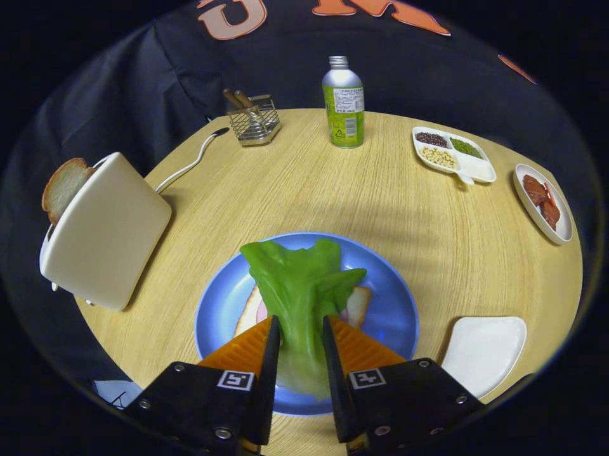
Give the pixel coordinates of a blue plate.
(389,310)
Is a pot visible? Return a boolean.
False
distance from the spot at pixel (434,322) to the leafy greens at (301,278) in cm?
About 14.8 cm
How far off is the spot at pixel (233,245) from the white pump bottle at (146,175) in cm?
I can't spot any white pump bottle.
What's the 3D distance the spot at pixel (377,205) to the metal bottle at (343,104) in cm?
About 18.9 cm
